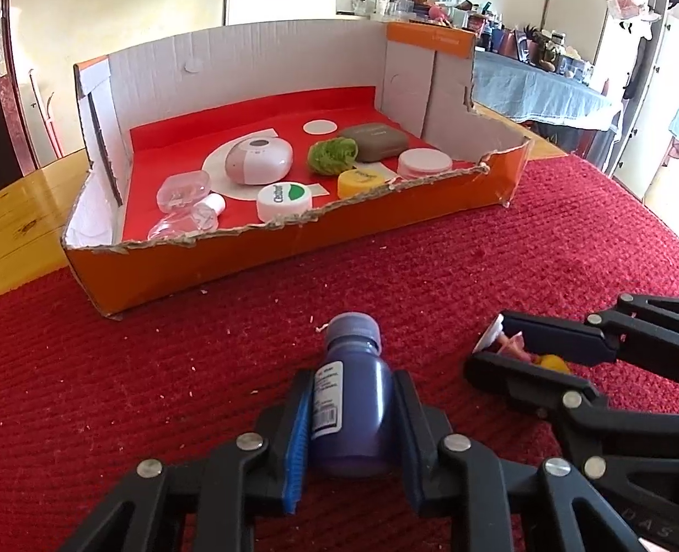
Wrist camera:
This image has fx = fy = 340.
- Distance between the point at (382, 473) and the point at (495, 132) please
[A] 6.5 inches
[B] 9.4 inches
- B
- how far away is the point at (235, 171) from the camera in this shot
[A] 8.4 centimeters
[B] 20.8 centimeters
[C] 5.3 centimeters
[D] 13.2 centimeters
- B
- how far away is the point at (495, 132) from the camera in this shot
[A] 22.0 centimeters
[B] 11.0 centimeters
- A
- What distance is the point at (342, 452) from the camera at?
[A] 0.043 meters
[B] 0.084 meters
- B
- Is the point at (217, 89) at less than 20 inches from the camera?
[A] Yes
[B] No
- A
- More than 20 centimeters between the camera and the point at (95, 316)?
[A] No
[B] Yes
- A
